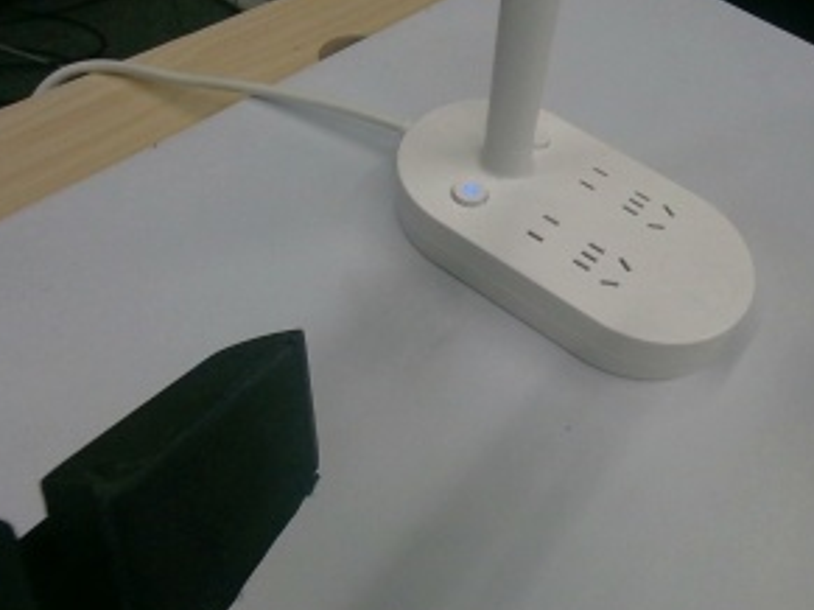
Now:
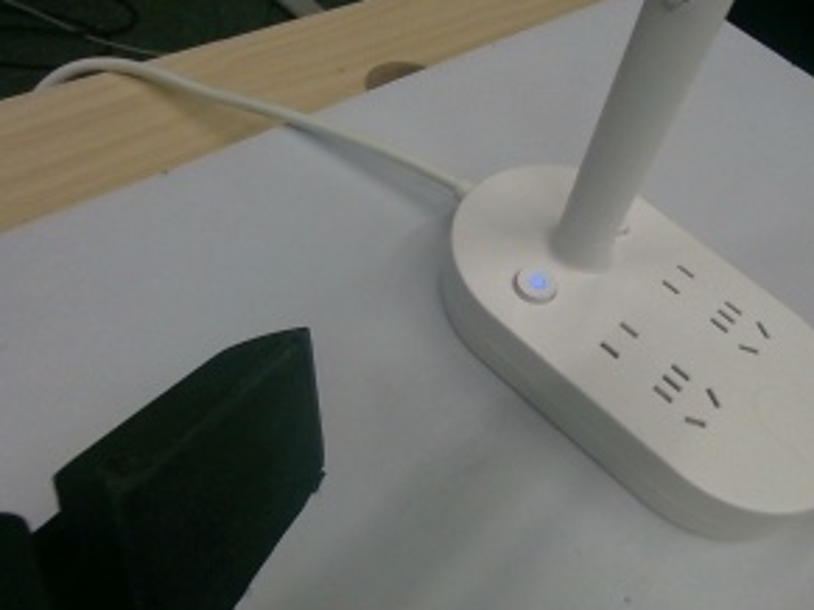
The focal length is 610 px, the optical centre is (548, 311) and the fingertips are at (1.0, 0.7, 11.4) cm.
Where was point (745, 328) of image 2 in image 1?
[653, 211]
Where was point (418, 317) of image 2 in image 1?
[379, 236]
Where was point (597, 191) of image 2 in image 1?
[507, 111]
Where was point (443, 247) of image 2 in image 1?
[393, 175]
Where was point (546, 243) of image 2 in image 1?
[477, 161]
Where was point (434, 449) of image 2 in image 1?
[401, 332]
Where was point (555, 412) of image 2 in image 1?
[498, 294]
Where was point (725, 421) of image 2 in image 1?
[636, 280]
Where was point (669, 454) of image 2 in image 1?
[590, 309]
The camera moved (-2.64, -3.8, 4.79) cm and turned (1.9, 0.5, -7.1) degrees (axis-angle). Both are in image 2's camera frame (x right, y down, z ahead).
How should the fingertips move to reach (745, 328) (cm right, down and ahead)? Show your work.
Same point in image 1: (653, 211)
Lens distortion: small
Corrected for the turn = (653, 211) rotated by (-1.9, -0.5, 7.1) degrees = (657, 245)
Shift in x = 657 − 745 = -88 px
Pixels from centre = 657 − 548 = 109 px
Depth = (focal length × move right − pixels from centre × move ahead) ÷ shift = (610 × (-2.64) − 109 × 4.79) ÷ (-88) = (-1610.4 − 522.11) ÷ (-88) = -2132.51 ÷ (-88) = 24.2 cm
Right of the camera = (x − centre x) × depth ÷ focal length = (745 − 548) × 24.2 ÷ 610 = 7.8 cm
Down from the camera = (y − centre y) × depth ÷ focal length = (328 − 311) × 24.2 ÷ 610 = 0.7 cm
Offset = (right, down, depth) − fingertips = (7.8, 0.7, 24.2) − (1.0, 0.7, 11.4) = (6.8, 0.0, 12.8) cm
Between the fingers? no
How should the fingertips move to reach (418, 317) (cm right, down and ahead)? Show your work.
Same point in image 1: (379, 236)
Lens distortion: small
Corrected for the turn = (379, 236) rotated by (-1.9, -0.5, 7.1) degrees = (383, 236)
Shift in y = 236 − 317 = -81 px
Pixels from centre = 236 − 311 = -75 px
Depth = (focal length × move down − pixels from centre × move ahead) ÷ shift = (610 × (-3.8) − (-75) × 4.79) ÷ (-81) = (-2318 − (-359.25)) ÷ (-81) = -1958.75 ÷ (-81) = 24.2 cm
Right of the camera = (x − centre x) × depth ÷ focal length = (418 − 548) × 24.2 ÷ 610 = -5.2 cm
Down from the camera = (y − centre y) × depth ÷ focal length = (317 − 311) × 24.2 ÷ 610 = 0.2 cm
Offset = (right, down, depth) − fingertips = (-5.2, 0.2, 24.2) − (1.0, 0.7, 11.4) = (-6.2, -0.5, 12.8) cm
Between the fingers? no
